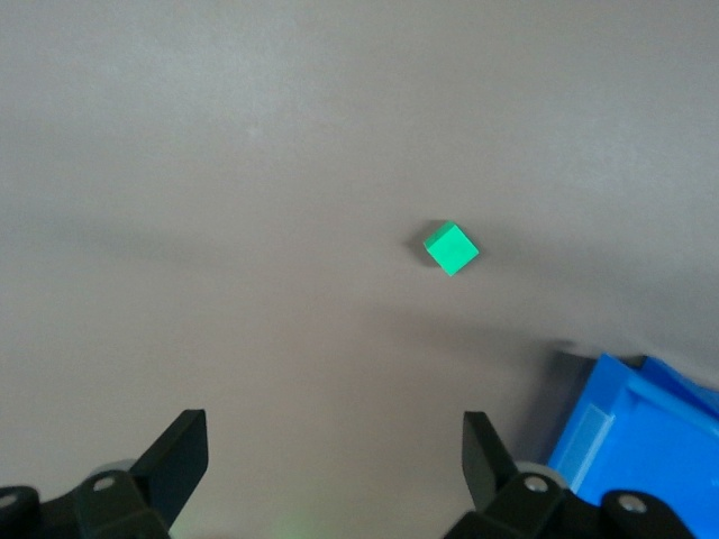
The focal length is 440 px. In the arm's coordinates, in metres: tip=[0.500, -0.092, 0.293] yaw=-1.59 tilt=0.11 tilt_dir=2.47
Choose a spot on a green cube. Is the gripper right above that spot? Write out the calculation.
Green cube: at (451, 247)
Going straight down, the gripper lands at: (371, 288)
Gap right in the picture ≈ 0.073 m
Gap up in the picture ≈ 0.042 m
Picture right, in the arm's axes = (cos(yaw), sin(yaw)) = (cos(-1.59), sin(-1.59)) = (-0.019, -1.000)
Picture up, in the arm's axes = (-sin(yaw), cos(yaw)) = (1.000, -0.019)
Move = gap right × picture right + gap up × picture up = 0.073 × (-0.019, -1.000) + 0.042 × (1.000, -0.019) = (0.041, -0.074) m
Goal = tip + move = (0.500, -0.092) + (0.041, -0.074) = (0.541, -0.166) m
Distance to move = √(0.041² + (-0.074)²) = 0.085 m
Lined up (within 0.02 m)? 0.085 ≥ 0.02, so no
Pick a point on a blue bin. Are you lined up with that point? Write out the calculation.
Blue bin: at (643, 427)
Going straight down, the gripper lands at: (371, 288)
Gap right in the picture ≈ 0.280 m
Gap up in the picture ≈ -0.151 m
Picture right, in the arm's axes = (cos(yaw), sin(yaw)) = (cos(-1.59), sin(-1.59)) = (-0.019, -1.000)
Picture up, in the arm's axes = (-sin(yaw), cos(yaw)) = (1.000, -0.019)
Move = gap right × picture right + gap up × picture up = 0.280 × (-0.019, -1.000) + (-0.151) × (1.000, -0.019) = (-0.156, -0.277) m
Goal = tip + move = (0.500, -0.092) + (-0.156, -0.277) = (0.344, -0.369) m
Distance to move = √((-0.156)² + (-0.277)²) = 0.318 m
Lined up (within 0.02 m)? 0.318 ≥ 0.02, so no
